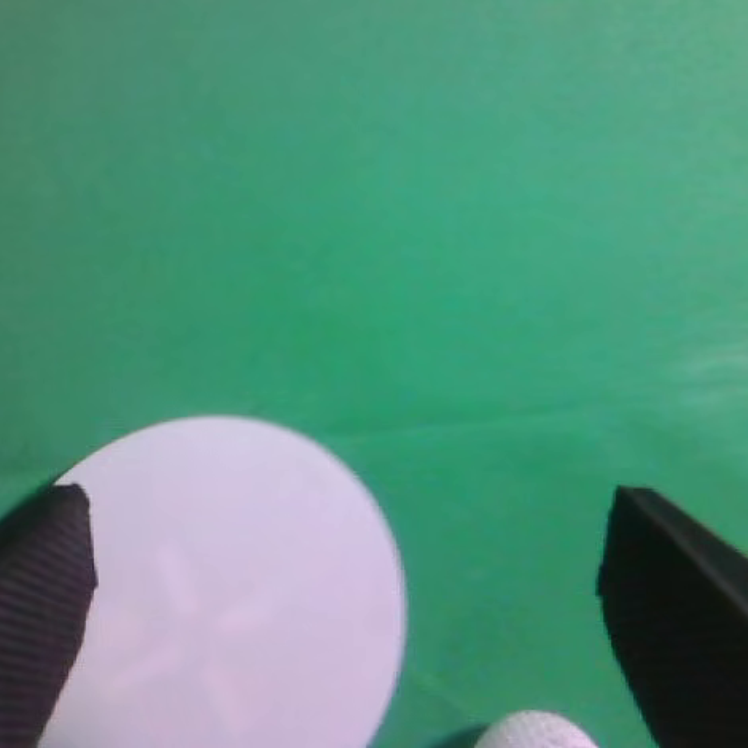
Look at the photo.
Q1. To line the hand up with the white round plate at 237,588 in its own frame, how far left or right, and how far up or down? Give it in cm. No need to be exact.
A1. Left 3 cm, then down 7 cm.

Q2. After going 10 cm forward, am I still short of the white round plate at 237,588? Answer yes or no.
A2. No.

